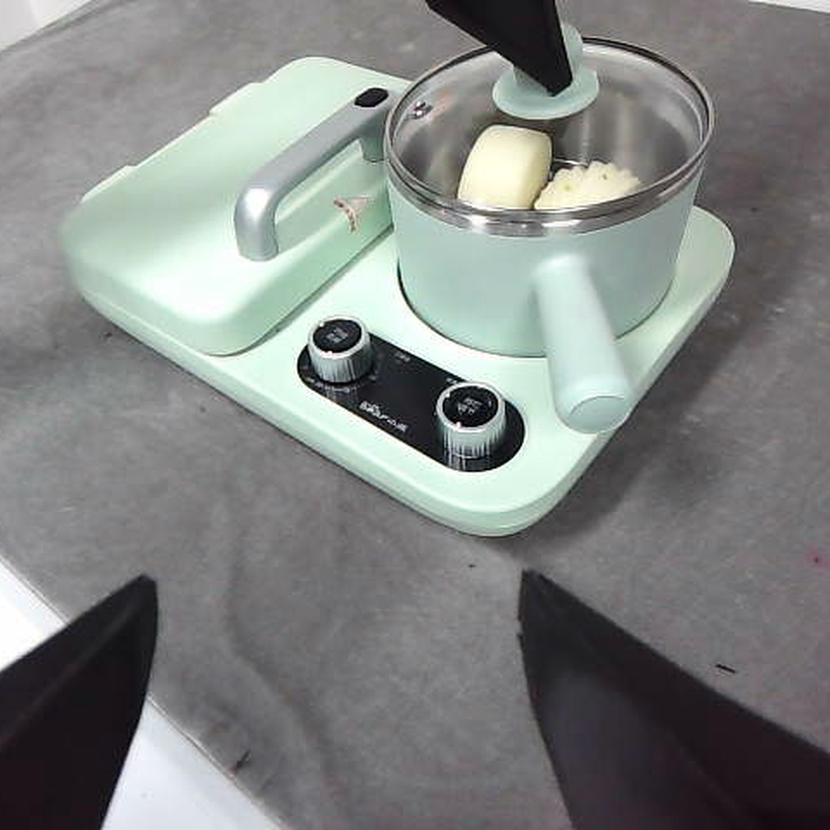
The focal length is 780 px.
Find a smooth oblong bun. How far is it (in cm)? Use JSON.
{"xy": [505, 172], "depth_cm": 40.1}
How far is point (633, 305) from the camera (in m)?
0.40
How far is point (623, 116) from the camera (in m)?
0.40
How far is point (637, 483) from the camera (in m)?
0.42
